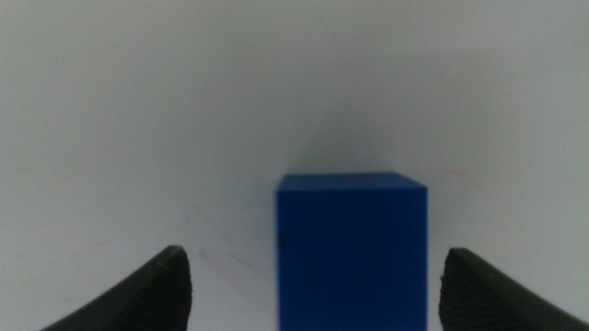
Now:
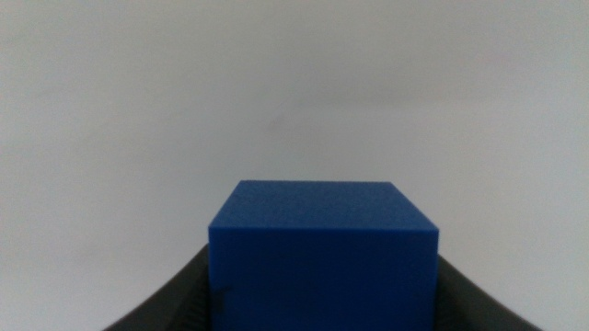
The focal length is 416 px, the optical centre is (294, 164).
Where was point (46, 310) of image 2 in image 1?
out of view
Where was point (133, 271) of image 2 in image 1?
out of view
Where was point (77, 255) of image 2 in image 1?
out of view
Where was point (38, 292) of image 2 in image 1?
out of view
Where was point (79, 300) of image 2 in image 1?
out of view
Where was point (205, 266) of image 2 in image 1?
on the gripper
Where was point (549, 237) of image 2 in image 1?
out of view
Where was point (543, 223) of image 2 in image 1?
out of view
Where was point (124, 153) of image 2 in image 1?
out of view
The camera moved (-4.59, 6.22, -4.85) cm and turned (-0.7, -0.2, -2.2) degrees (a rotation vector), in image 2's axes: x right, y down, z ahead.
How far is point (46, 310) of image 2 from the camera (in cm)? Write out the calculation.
Same point in image 1: out of view, so can't triangulate
Depth ≈ 24.8 cm
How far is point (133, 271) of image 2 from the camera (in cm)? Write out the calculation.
Same point in image 1: out of view, so can't triangulate
Depth ≈ 24.5 cm
